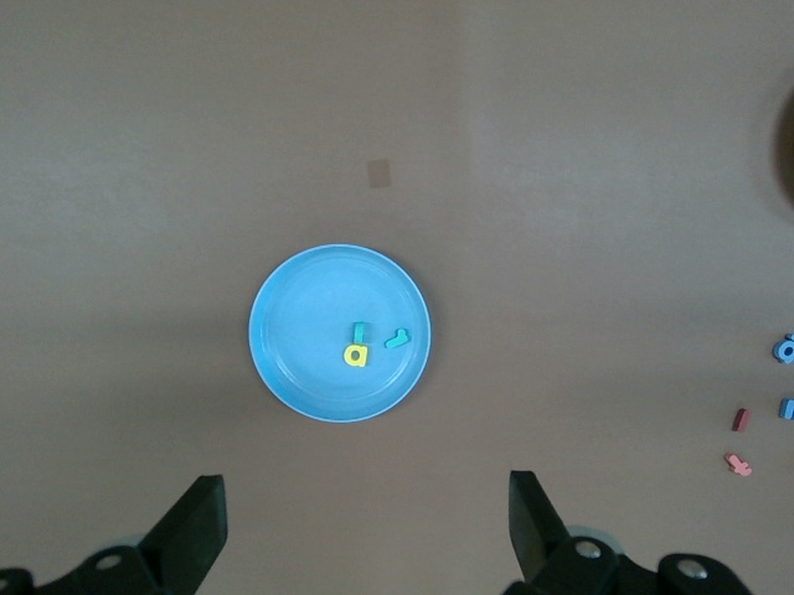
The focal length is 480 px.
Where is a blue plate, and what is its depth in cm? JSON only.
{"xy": [329, 288], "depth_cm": 53.6}
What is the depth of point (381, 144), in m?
0.522
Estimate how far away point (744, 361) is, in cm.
56.5
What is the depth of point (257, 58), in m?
0.508
